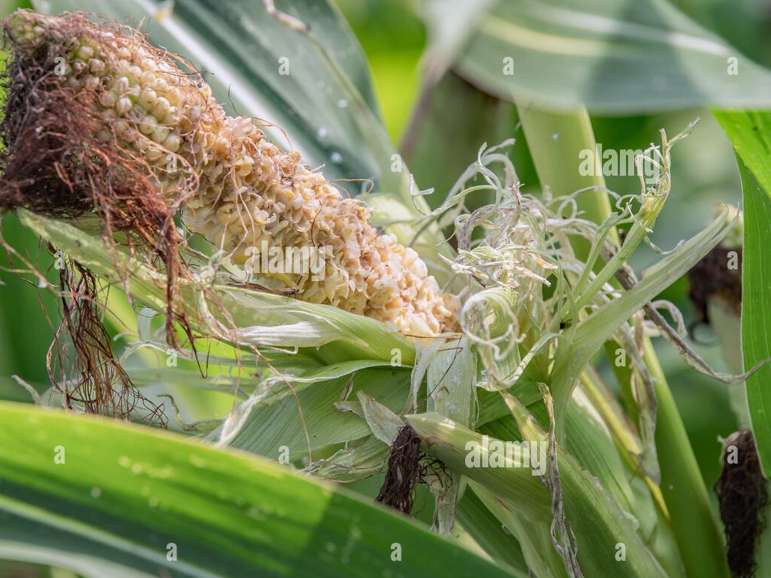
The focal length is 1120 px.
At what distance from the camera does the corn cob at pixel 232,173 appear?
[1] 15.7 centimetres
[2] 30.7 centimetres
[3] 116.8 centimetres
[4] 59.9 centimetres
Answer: 2
